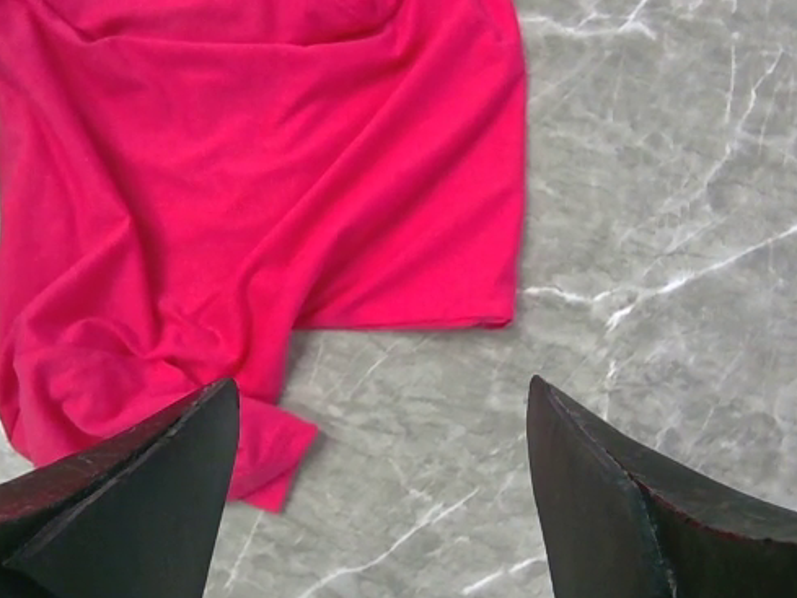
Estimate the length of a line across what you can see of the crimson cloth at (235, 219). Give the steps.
Physical size ≈ 29.7 cm
Endpoints: (0, 219), (520, 219)
Apparent size = 520 − 0 = 520 px
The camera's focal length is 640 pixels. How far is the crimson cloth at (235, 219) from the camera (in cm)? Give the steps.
Distance = focal length × physical size ÷ apparent size = 640 × 29.7 ÷ 520 = 36.6 cm
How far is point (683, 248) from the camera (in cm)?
39.5
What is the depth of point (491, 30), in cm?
39.8
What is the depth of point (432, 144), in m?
0.384
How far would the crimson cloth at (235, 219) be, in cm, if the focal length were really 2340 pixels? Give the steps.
Distance = focal length × physical size ÷ apparent size = 2340 × 29.7 ÷ 520 = 133.7 cm
